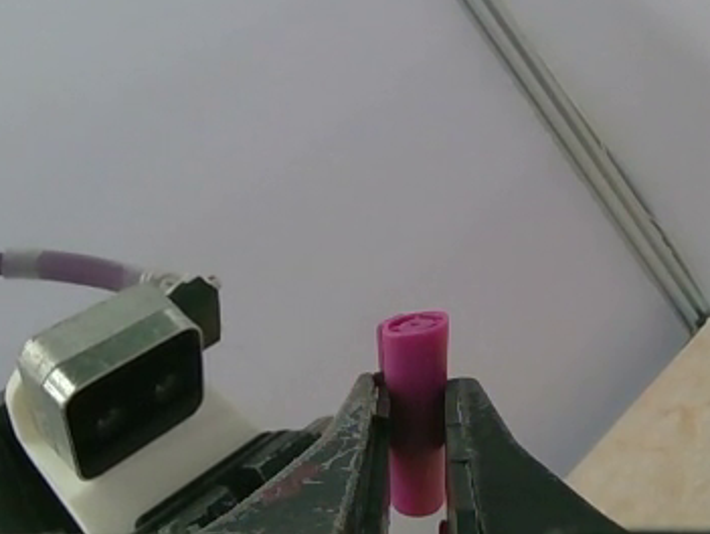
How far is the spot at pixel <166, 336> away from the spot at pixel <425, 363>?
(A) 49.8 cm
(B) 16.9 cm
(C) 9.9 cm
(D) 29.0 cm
C
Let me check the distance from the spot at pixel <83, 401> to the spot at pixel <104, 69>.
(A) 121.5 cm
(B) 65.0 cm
B
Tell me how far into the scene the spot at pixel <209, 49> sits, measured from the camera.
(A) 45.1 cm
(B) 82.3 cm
B
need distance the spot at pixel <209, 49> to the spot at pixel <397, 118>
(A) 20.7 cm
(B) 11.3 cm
A
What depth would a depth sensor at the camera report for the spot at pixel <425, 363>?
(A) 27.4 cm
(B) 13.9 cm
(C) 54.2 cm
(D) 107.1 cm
B
